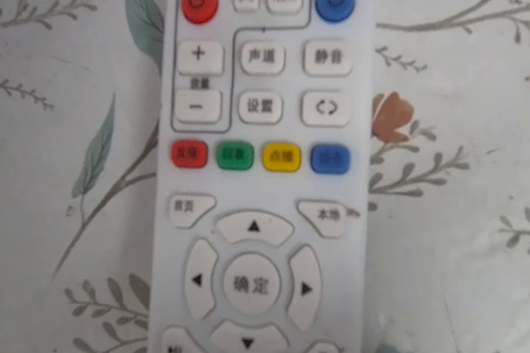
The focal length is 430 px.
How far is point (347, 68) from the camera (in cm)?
9.8
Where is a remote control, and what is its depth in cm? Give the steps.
Location: (266, 53)
Endpoints: (153, 263), (363, 273)
Span in the image = √((363 - 153)² + (273 - 263)²) = 210 px
Real span ≈ 5.1 cm
Distance = focal length · real span / span in the image = 430 · 5.1 / 210 = 10.4 cm
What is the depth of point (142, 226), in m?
0.121
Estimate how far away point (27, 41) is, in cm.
12.6
